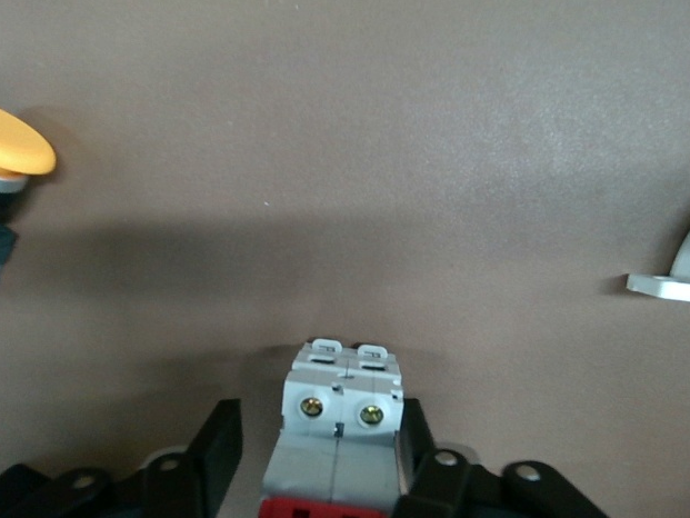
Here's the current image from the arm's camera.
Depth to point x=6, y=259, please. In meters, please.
Approximately 0.168 m.
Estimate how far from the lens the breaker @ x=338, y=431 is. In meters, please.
Approximately 0.124 m.
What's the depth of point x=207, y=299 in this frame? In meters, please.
Approximately 0.166 m.
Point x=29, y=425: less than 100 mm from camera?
No.
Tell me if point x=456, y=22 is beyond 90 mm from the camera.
Yes.
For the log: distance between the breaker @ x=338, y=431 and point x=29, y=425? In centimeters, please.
Approximately 14.2 cm.
